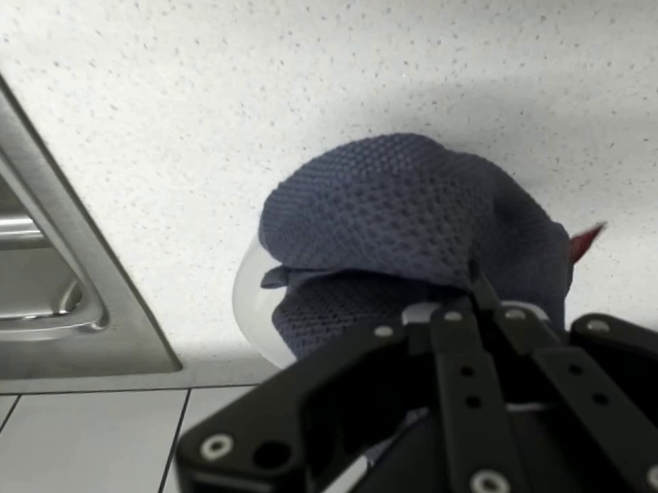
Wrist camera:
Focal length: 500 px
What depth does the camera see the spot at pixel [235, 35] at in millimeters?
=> Somewhere near 292 mm.
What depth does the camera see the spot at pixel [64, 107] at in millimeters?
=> Somewhere near 334 mm.
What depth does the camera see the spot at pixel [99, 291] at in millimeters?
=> Somewhere near 464 mm.
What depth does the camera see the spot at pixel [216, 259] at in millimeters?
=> Somewhere near 427 mm.
